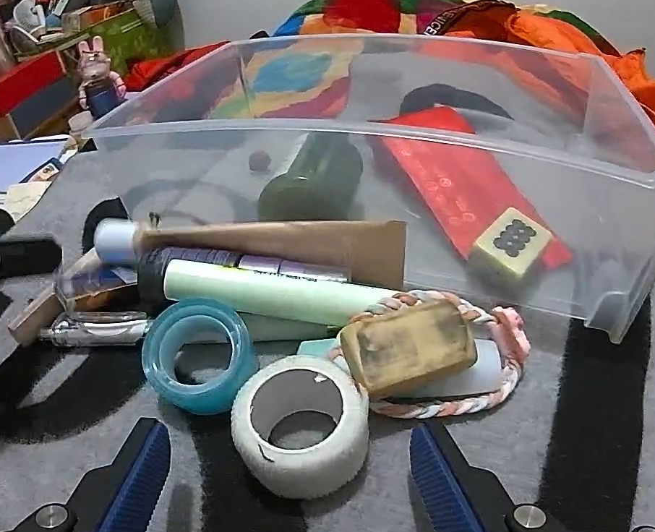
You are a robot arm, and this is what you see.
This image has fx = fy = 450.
[request] Distance of the white tape roll @ 298,426 relative to the spot at 544,36? I need it in inches. Just the number.
[reply] 20.2
[request] Which is at a greater distance from the camera, the spot at 392,496 or the white tape roll @ 298,426?
[reply] white tape roll @ 298,426
[request] Does the spot at 544,36 or the spot at 604,494 sit farther from the camera?
[reply] spot at 544,36
[request] How far are the spot at 604,494 and the spot at 392,496 from each other? I need it in inches. Just the number.
[reply] 2.9
